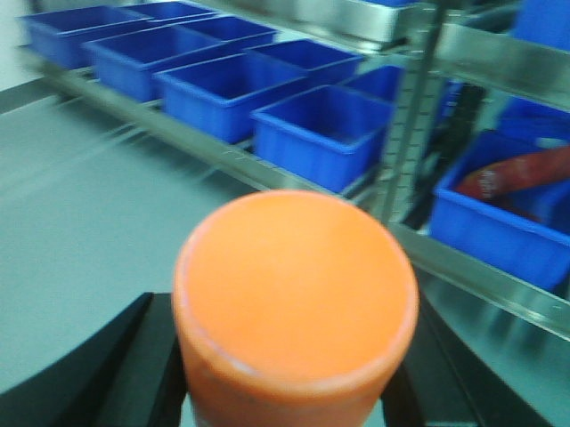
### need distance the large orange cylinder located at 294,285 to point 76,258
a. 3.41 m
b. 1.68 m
b.

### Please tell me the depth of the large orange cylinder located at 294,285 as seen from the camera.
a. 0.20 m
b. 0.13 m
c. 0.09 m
c.

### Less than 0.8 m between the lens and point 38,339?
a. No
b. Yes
a.

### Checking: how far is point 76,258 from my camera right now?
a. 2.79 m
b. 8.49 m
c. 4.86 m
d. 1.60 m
d.

